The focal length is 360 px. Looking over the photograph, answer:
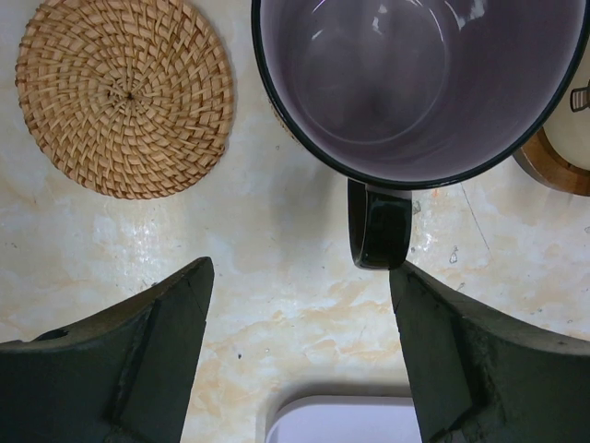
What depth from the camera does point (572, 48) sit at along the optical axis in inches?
3.67

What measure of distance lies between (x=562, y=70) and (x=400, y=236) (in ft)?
0.205

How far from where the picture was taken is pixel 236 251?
0.206 metres

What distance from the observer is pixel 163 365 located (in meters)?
0.098

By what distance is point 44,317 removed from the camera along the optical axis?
0.215 metres

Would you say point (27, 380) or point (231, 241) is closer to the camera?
point (27, 380)

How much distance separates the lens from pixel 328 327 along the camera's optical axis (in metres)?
0.220

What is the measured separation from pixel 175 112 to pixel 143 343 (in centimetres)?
12.9

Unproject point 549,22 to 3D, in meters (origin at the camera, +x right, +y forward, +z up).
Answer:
(0.069, 0.098, 0.055)

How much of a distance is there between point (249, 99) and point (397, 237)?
4.41 inches

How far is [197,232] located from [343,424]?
157 millimetres

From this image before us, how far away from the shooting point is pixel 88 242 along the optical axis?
0.666 feet

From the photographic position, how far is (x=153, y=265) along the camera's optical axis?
0.681ft

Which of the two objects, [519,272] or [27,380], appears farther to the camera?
[519,272]

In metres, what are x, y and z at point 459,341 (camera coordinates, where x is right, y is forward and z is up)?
(0.037, 0.083, -0.028)

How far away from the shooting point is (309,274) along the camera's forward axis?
0.210 m

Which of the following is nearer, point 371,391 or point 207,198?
point 207,198

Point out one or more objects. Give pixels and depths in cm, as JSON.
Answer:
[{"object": "purple cup", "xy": [415, 83], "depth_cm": 16.1}, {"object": "bare woven coaster", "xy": [124, 92], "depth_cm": 17.8}]
